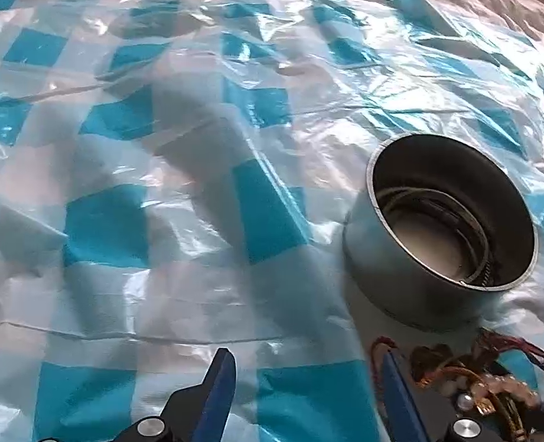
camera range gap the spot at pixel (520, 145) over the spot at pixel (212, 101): 0.040 meters
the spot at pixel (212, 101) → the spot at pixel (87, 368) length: 0.175 meters
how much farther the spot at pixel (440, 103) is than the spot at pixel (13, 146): 0.073 meters
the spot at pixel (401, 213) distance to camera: 0.206 meters
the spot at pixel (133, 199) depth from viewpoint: 0.195 meters
